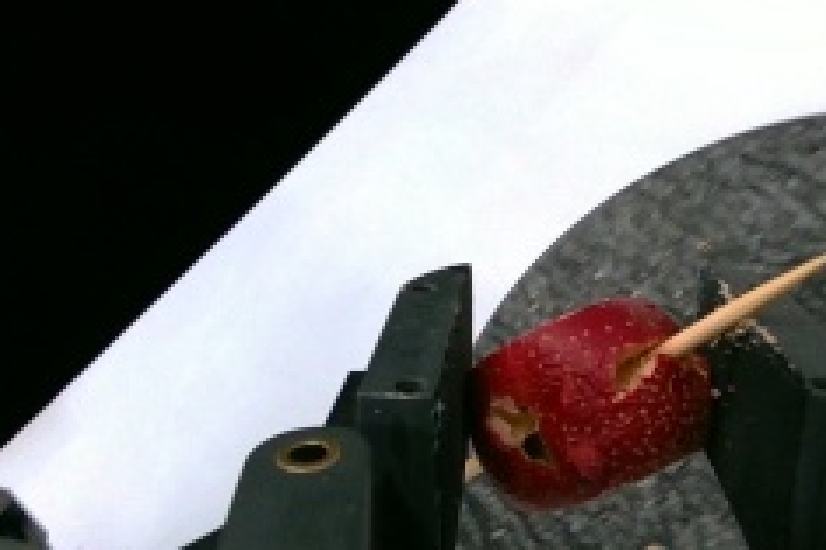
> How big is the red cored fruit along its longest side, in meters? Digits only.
0.029
